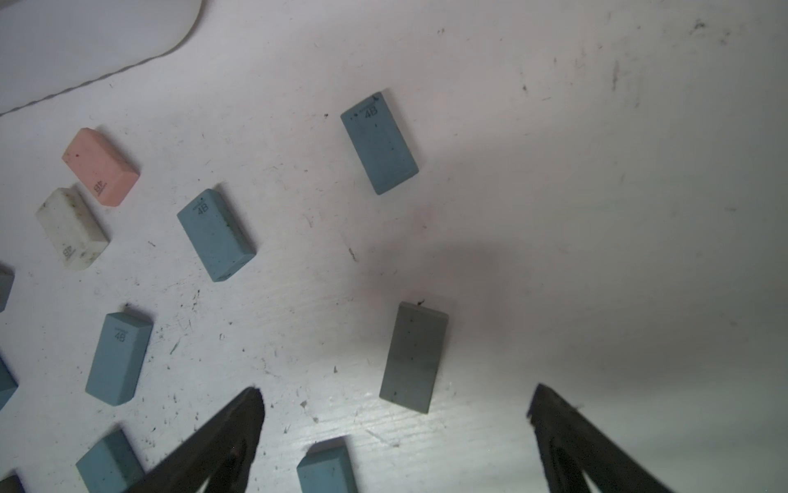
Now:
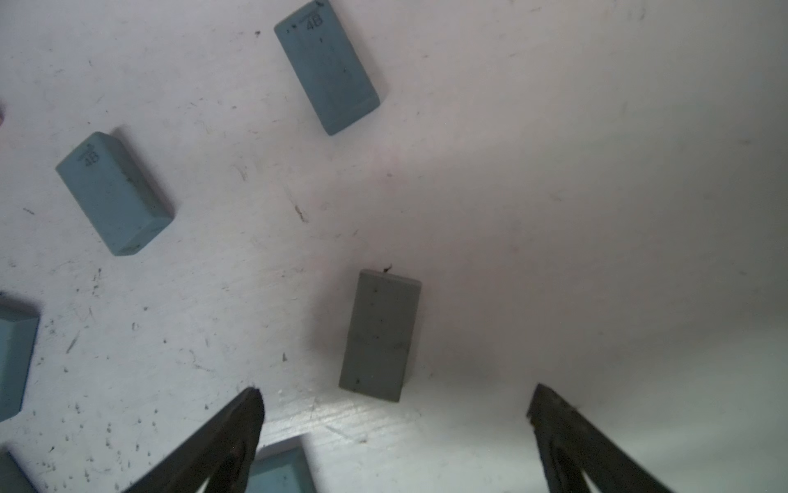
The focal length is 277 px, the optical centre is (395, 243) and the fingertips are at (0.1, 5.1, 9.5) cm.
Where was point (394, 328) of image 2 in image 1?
[426, 352]
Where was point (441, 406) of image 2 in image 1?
[463, 421]
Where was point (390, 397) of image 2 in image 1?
[420, 409]
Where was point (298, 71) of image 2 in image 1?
[357, 147]
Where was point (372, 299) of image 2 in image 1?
[408, 327]
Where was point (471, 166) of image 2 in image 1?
[491, 222]
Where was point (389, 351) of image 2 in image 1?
[421, 370]
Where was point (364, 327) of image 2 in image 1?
[401, 349]
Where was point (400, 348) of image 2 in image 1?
[430, 368]
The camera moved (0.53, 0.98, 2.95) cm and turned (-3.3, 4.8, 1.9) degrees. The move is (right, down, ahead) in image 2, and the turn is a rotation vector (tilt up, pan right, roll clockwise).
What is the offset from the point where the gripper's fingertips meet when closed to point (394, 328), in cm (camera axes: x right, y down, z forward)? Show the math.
Match in image 1: (426, 352)
Lens distortion: small, but non-square pixels can throw off triangulation
Estimated depth ~ 11.0 cm
Right of the camera ~ 0.0 cm
Down from the camera ~ 3.1 cm
Offset = (right, down, depth) - fingertips = (0.0, 3.1, 11.0) - (0.1, 5.1, 9.5) = (-0.1, -2.0, 1.5) cm
Between the fingers? no
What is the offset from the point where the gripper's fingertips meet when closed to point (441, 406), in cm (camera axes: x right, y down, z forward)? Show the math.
Match in image 1: (463, 421)
Lens distortion: small, but non-square pixels can throw off triangulation
Estimated depth ~ 11.6 cm
Right of the camera ~ 1.9 cm
Down from the camera ~ 6.4 cm
Offset = (right, down, depth) - fingertips = (1.9, 6.4, 11.6) - (0.1, 5.1, 9.5) = (1.8, 1.3, 2.1) cm
Between the fingers? no
